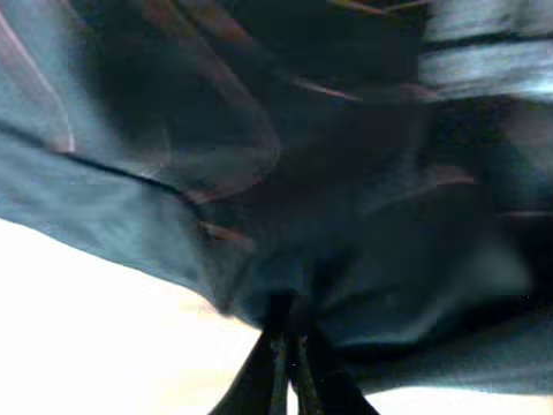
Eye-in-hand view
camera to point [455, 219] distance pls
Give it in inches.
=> 3.9in
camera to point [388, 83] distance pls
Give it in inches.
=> 3.2in
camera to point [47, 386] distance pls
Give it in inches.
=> 4.7in
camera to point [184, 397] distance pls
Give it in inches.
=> 5.2in
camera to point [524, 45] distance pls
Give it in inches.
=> 3.0in
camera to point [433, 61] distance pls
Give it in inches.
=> 3.1in
